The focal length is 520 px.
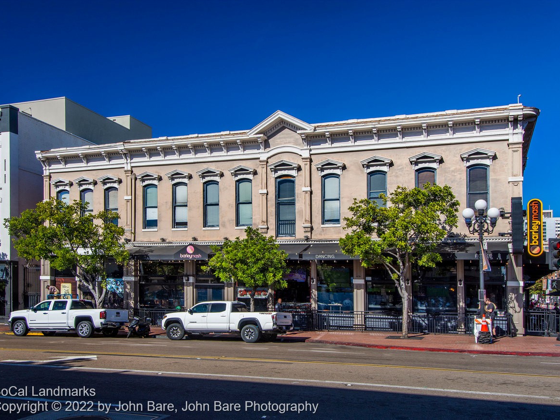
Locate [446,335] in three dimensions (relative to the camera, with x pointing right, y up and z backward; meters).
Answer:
(6.89, -5.20, -21.65)

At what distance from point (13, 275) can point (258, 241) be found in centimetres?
1639

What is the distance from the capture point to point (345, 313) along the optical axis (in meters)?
24.0

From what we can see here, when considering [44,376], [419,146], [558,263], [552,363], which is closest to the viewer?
[44,376]

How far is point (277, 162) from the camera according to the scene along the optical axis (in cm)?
2550

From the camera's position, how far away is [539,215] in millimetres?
20886

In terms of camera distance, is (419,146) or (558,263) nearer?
(558,263)

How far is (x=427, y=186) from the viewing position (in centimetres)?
2103

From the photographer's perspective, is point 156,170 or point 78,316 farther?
point 156,170

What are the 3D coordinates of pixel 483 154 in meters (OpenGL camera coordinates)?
(8.75, 2.37, -22.47)

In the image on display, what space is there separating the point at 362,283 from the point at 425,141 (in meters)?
6.98

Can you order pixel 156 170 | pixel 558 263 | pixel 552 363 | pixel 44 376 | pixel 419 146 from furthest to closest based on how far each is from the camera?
pixel 156 170 > pixel 419 146 > pixel 558 263 > pixel 552 363 > pixel 44 376

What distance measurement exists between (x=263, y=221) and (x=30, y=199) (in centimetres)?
1538

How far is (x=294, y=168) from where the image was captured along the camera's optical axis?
25317mm

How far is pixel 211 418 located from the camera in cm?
821

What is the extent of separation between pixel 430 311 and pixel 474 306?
6.04 ft

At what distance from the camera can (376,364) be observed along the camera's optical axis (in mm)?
13788

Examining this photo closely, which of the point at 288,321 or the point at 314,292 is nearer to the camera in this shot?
the point at 288,321

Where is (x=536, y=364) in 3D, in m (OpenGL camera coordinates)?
(7.00, -4.22, -14.34)

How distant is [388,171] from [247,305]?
31.2ft

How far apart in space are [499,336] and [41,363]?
16.8 metres

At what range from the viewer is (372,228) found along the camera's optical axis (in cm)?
2121

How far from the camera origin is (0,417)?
8.46 meters
